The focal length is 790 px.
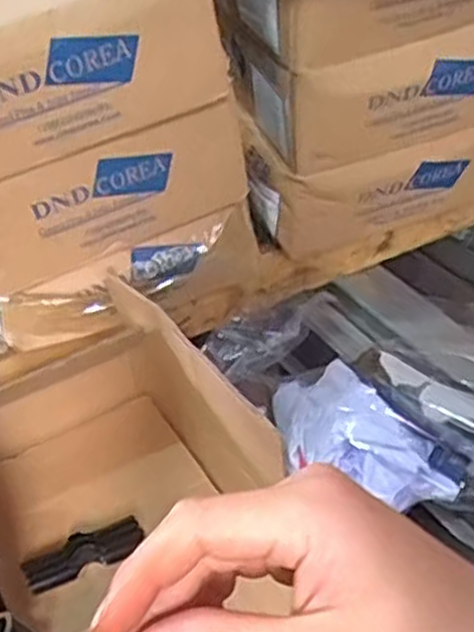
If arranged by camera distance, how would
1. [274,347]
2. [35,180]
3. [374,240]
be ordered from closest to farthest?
[35,180]
[274,347]
[374,240]

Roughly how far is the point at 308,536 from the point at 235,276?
29.65 inches

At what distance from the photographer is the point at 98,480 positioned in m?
0.93

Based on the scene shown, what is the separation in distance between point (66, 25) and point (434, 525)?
0.64 meters

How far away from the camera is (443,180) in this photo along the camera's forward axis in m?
1.00

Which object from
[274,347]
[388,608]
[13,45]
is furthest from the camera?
[274,347]

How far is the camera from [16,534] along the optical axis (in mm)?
864

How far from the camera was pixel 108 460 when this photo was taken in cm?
94.2

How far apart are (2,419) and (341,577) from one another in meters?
0.81

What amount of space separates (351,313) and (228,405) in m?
0.37

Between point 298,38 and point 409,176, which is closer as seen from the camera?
point 298,38

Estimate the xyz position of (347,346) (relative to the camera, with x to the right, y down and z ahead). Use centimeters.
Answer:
(14.1, 4.0, 102.7)

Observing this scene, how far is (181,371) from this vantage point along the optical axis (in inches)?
32.42

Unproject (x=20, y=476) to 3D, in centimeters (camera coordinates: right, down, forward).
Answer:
(-25.5, 18.9, 91.4)

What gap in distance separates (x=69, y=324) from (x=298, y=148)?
32.5 centimetres

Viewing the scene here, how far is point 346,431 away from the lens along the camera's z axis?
0.84 m

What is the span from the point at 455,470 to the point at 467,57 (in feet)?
1.48

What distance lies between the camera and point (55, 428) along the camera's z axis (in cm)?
99.2

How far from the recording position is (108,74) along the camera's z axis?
2.290ft

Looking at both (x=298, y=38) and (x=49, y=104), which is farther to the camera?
(x=298, y=38)

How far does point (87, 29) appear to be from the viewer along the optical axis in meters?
0.67

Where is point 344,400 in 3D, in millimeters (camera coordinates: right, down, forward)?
(117, 93, 873)
